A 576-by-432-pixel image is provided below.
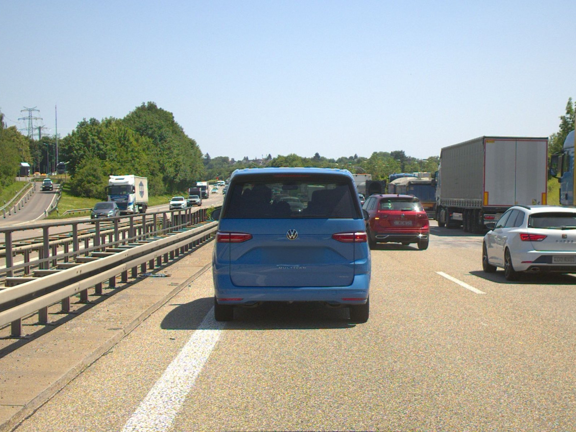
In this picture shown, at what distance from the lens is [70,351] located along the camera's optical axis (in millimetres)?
11713

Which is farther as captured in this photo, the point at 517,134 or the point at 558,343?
the point at 517,134

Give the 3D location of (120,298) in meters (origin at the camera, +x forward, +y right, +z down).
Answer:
(17.57, -2.38, 1.17)

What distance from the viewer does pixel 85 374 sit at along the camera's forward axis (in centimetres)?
1052

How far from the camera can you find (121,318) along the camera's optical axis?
14868mm

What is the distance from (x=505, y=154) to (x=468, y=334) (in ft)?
116

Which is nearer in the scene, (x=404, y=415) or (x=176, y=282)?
(x=404, y=415)

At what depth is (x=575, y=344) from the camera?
43.1 ft

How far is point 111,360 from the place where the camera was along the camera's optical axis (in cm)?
1157

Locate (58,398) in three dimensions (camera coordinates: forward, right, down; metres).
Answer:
(9.34, -1.73, 1.37)

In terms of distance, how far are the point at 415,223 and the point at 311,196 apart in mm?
21883

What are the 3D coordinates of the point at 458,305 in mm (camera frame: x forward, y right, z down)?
(17456, 2410, 1259)

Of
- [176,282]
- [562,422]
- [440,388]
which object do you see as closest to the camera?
[562,422]

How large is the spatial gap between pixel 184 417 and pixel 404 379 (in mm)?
2499

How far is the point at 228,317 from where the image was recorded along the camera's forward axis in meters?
14.4

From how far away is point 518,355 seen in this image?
1215 centimetres

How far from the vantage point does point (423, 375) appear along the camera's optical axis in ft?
35.3

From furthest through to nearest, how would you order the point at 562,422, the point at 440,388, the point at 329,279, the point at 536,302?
the point at 536,302 → the point at 329,279 → the point at 440,388 → the point at 562,422

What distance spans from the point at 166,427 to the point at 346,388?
2.11 meters

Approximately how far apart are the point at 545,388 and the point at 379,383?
4.51 feet

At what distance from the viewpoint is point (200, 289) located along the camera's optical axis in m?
20.4

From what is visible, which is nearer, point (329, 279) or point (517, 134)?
point (329, 279)

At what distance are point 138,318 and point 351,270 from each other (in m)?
2.79
